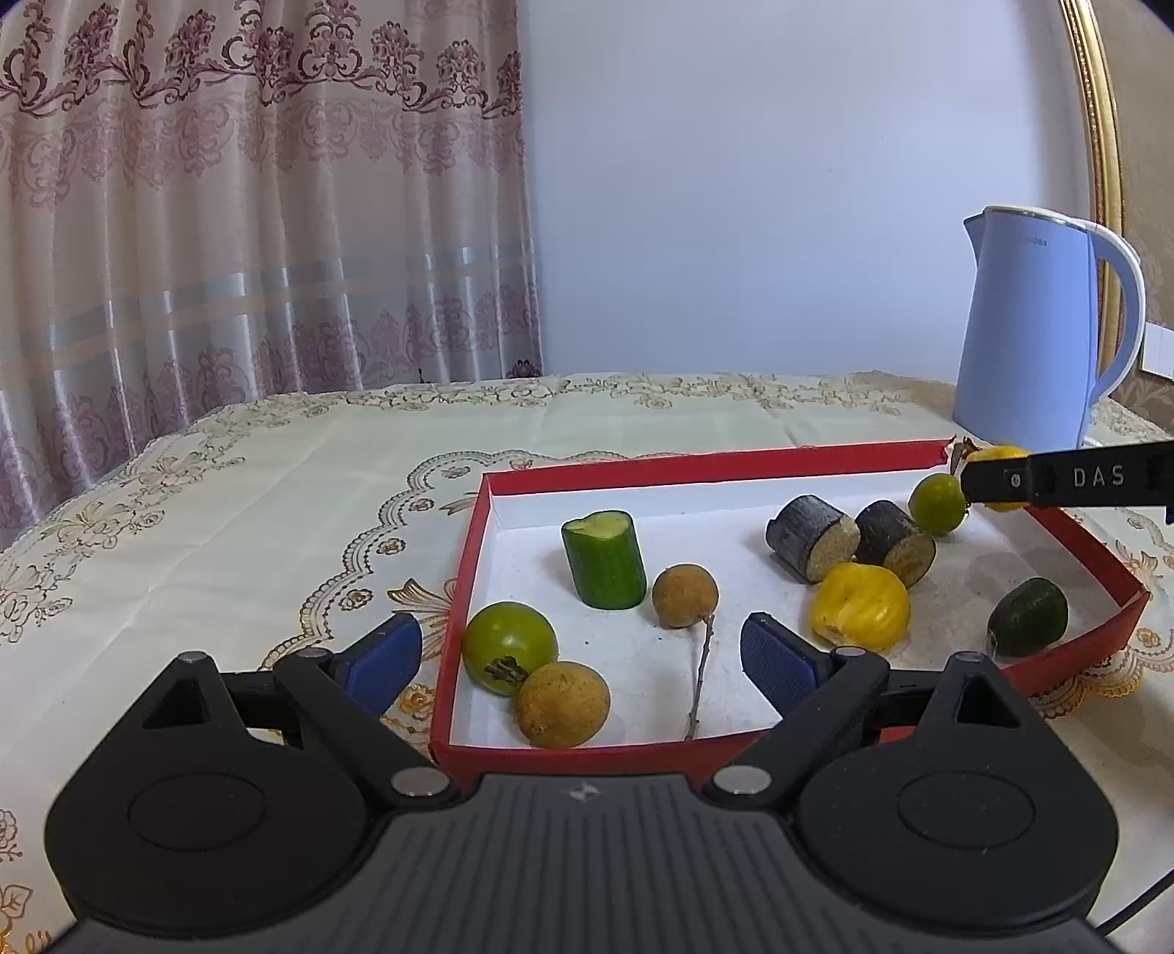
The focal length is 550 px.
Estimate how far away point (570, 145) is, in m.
1.110
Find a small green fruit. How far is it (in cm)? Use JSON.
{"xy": [1028, 626], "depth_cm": 16.8}
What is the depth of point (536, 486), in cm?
30.5
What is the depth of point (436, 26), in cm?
87.0
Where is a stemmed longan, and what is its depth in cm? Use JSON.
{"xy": [684, 596], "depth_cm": 21.4}
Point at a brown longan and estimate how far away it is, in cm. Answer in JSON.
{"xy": [562, 705], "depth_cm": 16.2}
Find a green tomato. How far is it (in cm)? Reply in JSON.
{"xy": [511, 646], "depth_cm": 18.1}
